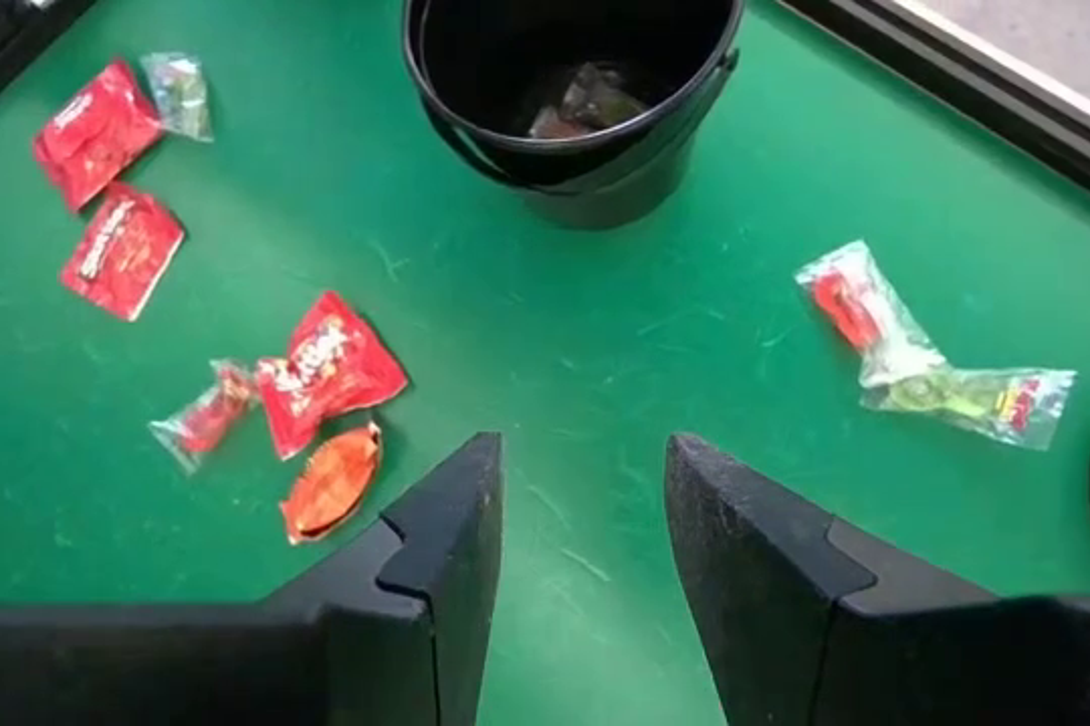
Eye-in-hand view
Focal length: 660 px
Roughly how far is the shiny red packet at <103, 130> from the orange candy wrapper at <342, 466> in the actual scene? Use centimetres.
31.1 centimetres
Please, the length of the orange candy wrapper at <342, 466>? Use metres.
0.075 metres
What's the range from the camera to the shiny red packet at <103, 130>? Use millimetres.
453 millimetres
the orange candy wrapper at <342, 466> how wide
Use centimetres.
3.4 centimetres
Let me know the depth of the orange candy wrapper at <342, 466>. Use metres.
0.349 metres
